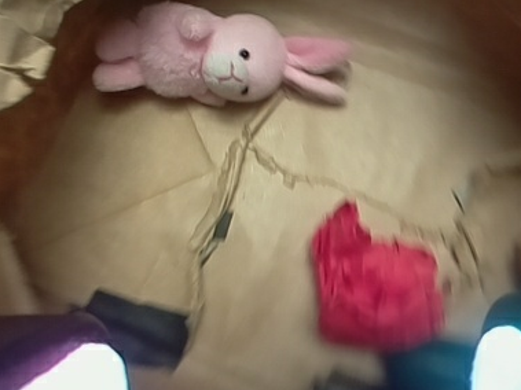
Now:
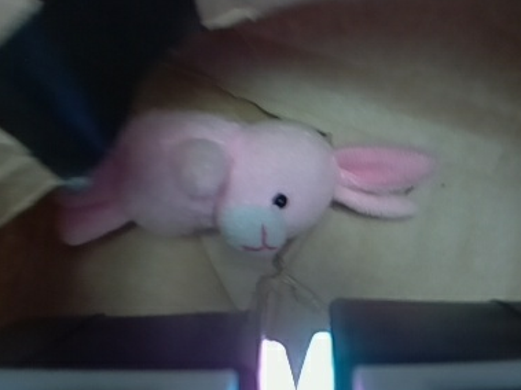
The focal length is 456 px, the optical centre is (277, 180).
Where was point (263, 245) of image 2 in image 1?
[231, 76]
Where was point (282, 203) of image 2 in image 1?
[245, 56]
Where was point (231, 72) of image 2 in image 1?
[219, 2]
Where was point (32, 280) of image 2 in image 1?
[63, 140]
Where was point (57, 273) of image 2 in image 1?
[82, 136]
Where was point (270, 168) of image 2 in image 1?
[238, 33]
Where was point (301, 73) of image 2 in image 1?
[266, 4]
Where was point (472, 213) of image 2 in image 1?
[387, 104]
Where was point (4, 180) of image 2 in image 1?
out of view
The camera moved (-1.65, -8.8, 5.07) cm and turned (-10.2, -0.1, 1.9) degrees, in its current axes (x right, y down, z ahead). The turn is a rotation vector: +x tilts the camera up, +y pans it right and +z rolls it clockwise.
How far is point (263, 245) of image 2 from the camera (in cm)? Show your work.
In image 1: (231, 76)
Lens distortion: small
With the camera's turn undone = (231, 76) rotated by (10.2, 0.1, -1.9) degrees = (224, -12)
Parallax in y = -12 - 245 = -257 px
Pixels from centre = -12 - 180 = -192 px
Depth = (focal length × move down - pixels from centre × move ahead) / parallax = (456 × (-8.8) - (-192) × 5.07) / (-257) = (-4012.8 - (-973.44)) / (-257) = -3039.36 / (-257) = 11.8 cm
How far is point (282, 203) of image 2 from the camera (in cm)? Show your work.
In image 1: (245, 56)
Lens distortion: small
With the camera's turn undone = (245, 56) rotated by (10.2, 0.1, -1.9) degrees = (238, -35)
Parallax in y = -35 - 203 = -238 px
Pixels from centre = -35 - 180 = -215 px
Depth = (focal length × move down - pixels from centre × move ahead) / parallax = (456 × (-8.8) - (-215) × 5.07) / (-238) = (-4012.8 - (-1090.05)) / (-238) = -2922.75 / (-238) = 12.3 cm
